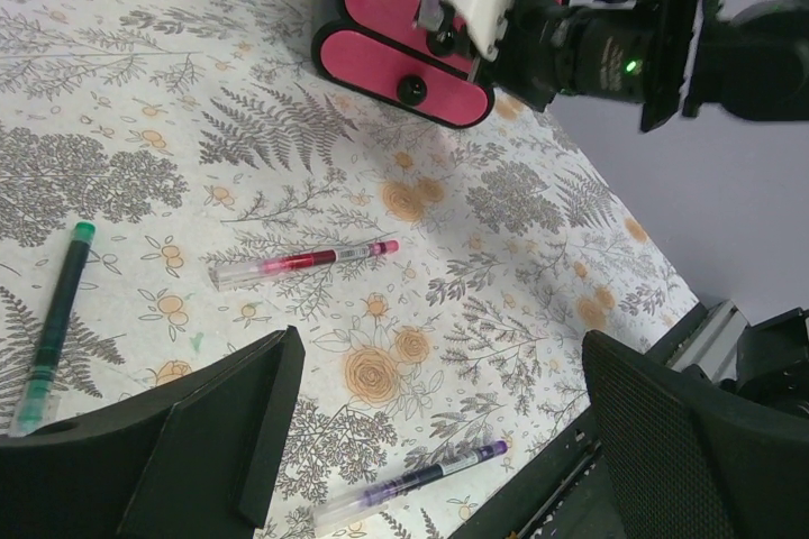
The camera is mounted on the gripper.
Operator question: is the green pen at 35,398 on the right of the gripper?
No
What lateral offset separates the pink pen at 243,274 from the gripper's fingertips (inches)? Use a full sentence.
The lateral offset of the pink pen at 243,274 from the gripper fingertips is 4.9 in left.
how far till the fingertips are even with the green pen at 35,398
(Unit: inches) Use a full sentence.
The forward offset of the green pen at 35,398 from the gripper's fingertips along the gripper's axis is 0.5 in.
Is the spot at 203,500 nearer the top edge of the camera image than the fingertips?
No.
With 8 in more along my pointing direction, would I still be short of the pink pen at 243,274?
No
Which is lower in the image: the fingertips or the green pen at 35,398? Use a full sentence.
In the image, the green pen at 35,398 appears lower than the fingertips.
